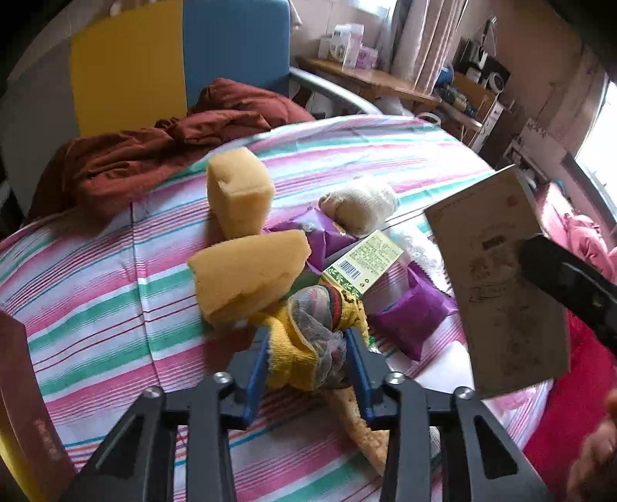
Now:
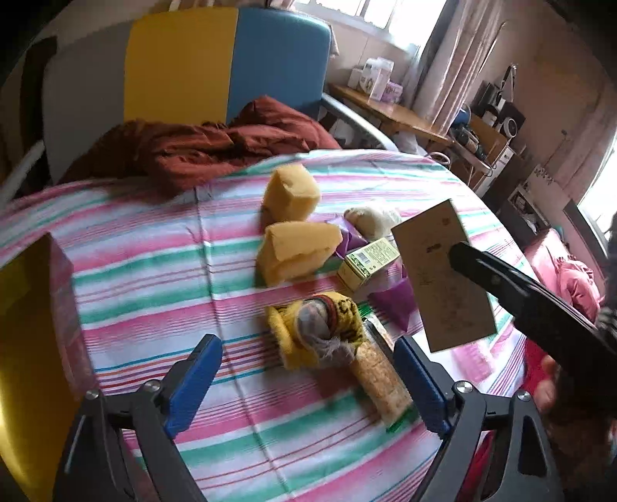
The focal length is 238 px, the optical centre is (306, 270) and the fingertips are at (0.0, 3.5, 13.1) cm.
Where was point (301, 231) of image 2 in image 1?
[238, 256]
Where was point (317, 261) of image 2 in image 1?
[276, 291]
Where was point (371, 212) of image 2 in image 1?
[356, 196]
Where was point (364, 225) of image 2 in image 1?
[347, 217]
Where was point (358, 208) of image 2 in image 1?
[337, 192]
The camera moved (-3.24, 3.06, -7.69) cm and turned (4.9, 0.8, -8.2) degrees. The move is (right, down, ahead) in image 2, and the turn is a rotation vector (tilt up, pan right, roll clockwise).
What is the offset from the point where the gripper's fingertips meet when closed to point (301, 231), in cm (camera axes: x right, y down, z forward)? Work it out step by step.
Match in image 1: (238, 256)
Lens distortion: small
Corrected for the turn = (238, 256) rotated by (-4.9, -0.8, 8.2) degrees = (236, 266)
Disparity in x = 236 - 301 = -65 px
Pixels from centre = 236 - 306 = -70 px
Depth = (focal length * move right - pixels from centre * move ahead) / disparity = (238 * (-3.24) - (-70) * (-7.69)) / (-65) = (-771.12 - 538.3) / (-65) = -1309.42 / (-65) = 20.1 cm
Right of the camera = (x - centre x) * depth / focal length = (301 - 306) * 20.1 / 238 = -0.4 cm
Down from the camera = (y - centre y) * depth / focal length = (231 - 270) * 20.1 / 238 = -3.3 cm
From the fingertips = (right, down, depth) - fingertips = (-0.4, -3.3, 20.1) - (0.0, 3.5, 13.1) = (-0.4, -6.8, 7.0) cm
Between the fingers? no
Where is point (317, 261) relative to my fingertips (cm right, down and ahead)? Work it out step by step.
Match in image 1: (276, 291)
Lens distortion: small
Corrected for the turn = (276, 291) rotated by (-4.9, -0.8, 8.2) degrees = (268, 307)
Disparity in x = 268 - 317 = -49 px
Pixels from centre = 268 - 306 = -38 px
Depth = (focal length * move right - pixels from centre * move ahead) / disparity = (238 * (-3.24) - (-38) * (-7.69)) / (-49) = (-771.12 - 292.22) / (-49) = -1063.34 / (-49) = 21.7 cm
Right of the camera = (x - centre x) * depth / focal length = (317 - 306) * 21.7 / 238 = 1.0 cm
Down from the camera = (y - centre y) * depth / focal length = (261 - 270) * 21.7 / 238 = -0.8 cm
From the fingertips = (right, down, depth) - fingertips = (1.0, -0.8, 21.7) - (0.0, 3.5, 13.1) = (1.0, -4.3, 8.6) cm
Between the fingers? no
